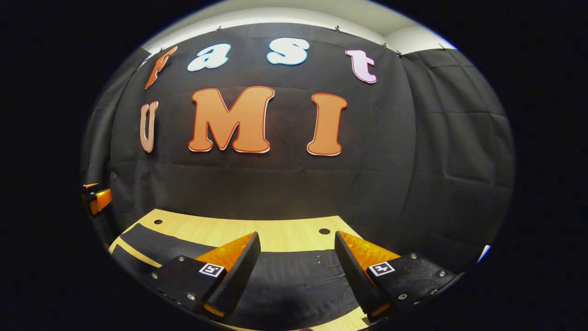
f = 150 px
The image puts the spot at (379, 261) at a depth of 7.2 cm.
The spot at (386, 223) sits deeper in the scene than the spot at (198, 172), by 15.2 cm.
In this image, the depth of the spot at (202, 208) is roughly 57.0 cm.
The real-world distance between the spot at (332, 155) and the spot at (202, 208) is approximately 66.0 cm.
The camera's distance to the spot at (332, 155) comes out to 61.8 cm.
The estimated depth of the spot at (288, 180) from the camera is 60.7 cm.
